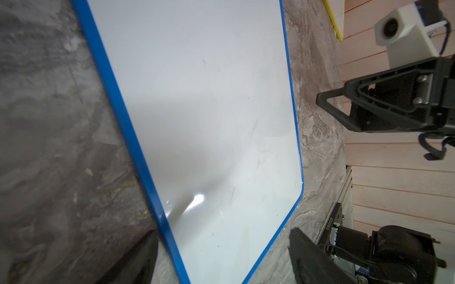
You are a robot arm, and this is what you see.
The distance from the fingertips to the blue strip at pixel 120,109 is 0.088 m.
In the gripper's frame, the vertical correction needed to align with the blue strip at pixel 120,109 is 0.066 m up.
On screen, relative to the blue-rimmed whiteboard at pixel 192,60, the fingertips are lower.
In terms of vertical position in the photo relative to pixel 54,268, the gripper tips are further up.
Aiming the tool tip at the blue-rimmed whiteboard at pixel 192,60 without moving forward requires 0.022 m left and 0.087 m up.
